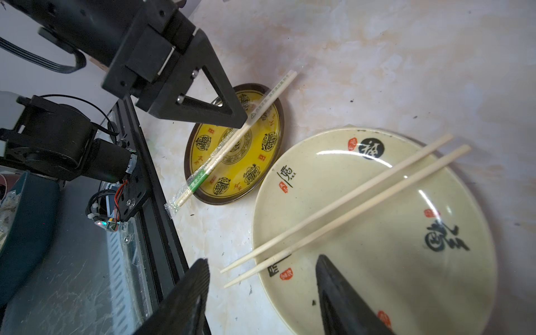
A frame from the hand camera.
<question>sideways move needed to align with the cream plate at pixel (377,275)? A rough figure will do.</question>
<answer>From here, 8 centimeters right.</answer>
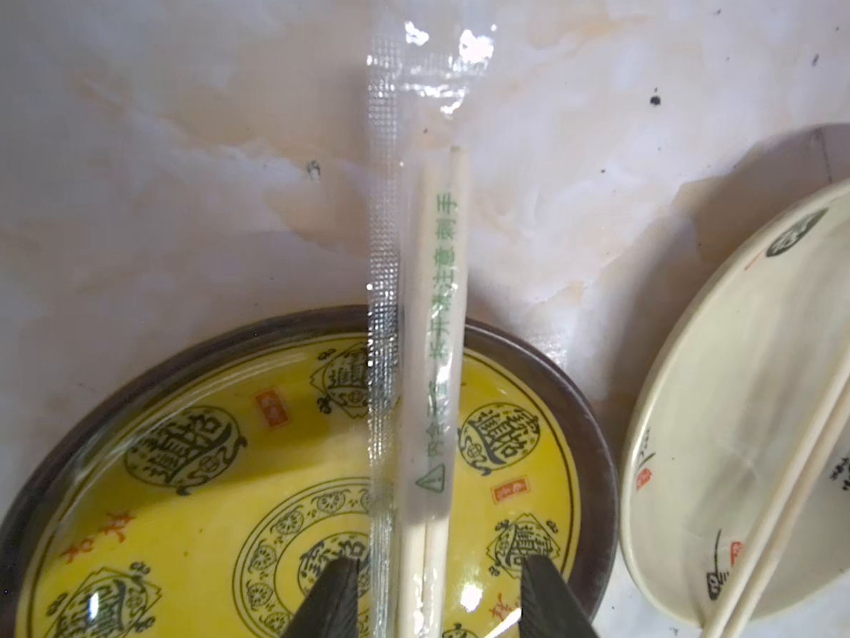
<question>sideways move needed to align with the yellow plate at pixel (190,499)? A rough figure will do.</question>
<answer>From here, 6 centimeters left.</answer>
